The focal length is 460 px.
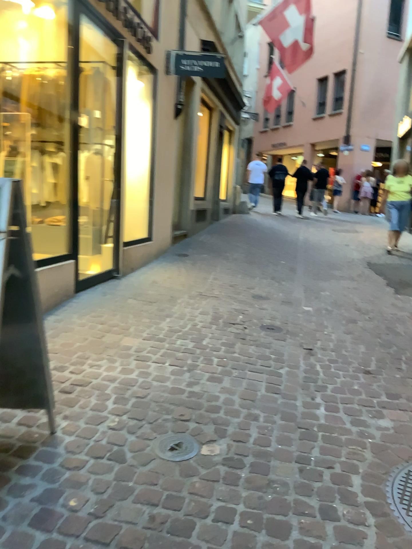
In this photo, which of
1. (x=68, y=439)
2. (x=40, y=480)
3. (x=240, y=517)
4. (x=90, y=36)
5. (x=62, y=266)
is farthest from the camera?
(x=90, y=36)

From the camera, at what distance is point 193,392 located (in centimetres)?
257

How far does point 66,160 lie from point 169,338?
1.80m

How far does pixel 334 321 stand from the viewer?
393 centimetres

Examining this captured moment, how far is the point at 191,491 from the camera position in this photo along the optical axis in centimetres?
180

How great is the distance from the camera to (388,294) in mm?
4879

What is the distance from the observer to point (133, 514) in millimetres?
1656

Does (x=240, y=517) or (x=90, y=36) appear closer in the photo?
(x=240, y=517)

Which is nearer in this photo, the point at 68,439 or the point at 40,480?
the point at 40,480

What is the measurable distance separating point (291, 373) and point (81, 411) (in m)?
1.31

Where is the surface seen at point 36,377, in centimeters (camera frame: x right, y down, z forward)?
(-72, 47, 196)

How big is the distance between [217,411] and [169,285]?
243 cm

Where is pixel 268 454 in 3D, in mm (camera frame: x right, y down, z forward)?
(282, 833, 2051)

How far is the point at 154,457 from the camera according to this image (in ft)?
6.52

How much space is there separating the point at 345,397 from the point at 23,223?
1.94 meters

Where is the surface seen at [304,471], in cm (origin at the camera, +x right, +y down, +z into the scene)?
(42, 86, 194)

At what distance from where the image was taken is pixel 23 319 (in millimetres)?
1859

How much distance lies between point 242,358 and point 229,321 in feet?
2.30

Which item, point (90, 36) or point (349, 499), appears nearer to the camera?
point (349, 499)

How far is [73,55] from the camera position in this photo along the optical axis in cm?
380

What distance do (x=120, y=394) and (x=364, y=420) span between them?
1.29m

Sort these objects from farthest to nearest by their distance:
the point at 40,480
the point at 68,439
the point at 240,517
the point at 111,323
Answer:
1. the point at 111,323
2. the point at 68,439
3. the point at 40,480
4. the point at 240,517

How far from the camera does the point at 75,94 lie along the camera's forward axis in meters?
3.88
